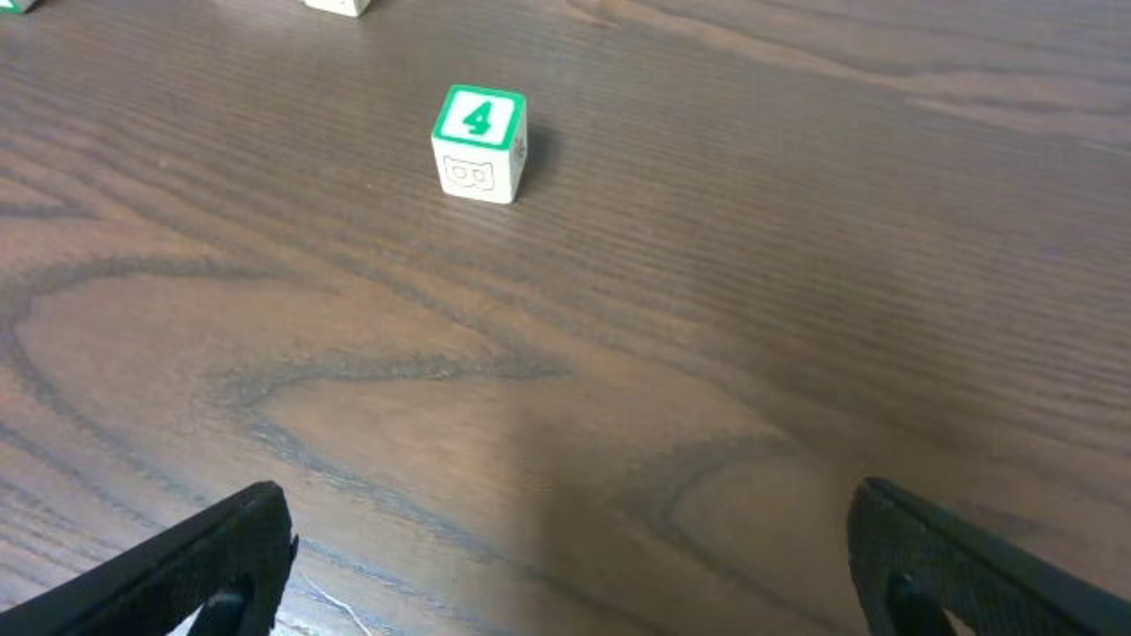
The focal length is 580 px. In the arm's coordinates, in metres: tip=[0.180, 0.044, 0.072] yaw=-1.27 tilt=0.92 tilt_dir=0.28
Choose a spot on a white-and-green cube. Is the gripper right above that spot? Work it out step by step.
White-and-green cube: pixel (481, 124)
Spot straight below the gripper: (553, 569)
Offset right in the picture: about -0.029 m
Offset up in the picture: about 0.146 m
Picture right, in the arm's axes = (cos(yaw), sin(yaw)) = (cos(-1.27), sin(-1.27)) = (0.296, -0.955)
Picture up, in the arm's axes = (-sin(yaw), cos(yaw)) = (0.955, 0.296)
Move = offset right * picture right + offset up * picture up = -0.029 * (0.296, -0.955) + 0.146 * (0.955, 0.296) = (0.131, 0.071) m
Target = tip + move = (0.180, 0.044) + (0.131, 0.071) = (0.311, 0.115) m
Length of the move = sqrt(0.131^2 + 0.071^2) = 0.149 m
Lined up (within 0.02 m)? 0.149 >= 0.02, so no
